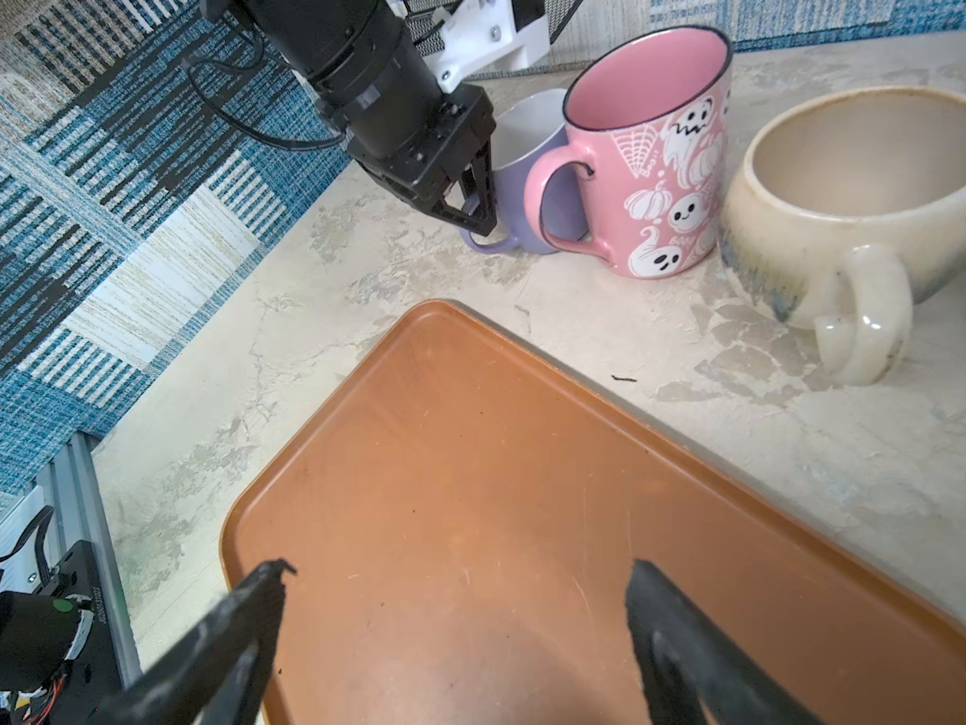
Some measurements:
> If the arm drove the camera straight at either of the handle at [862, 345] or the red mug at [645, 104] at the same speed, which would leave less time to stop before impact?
The handle
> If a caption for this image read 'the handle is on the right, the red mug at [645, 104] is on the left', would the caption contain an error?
No
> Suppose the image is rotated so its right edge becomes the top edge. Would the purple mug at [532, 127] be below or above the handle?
Below
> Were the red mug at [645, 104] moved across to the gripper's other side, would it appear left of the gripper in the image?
Yes
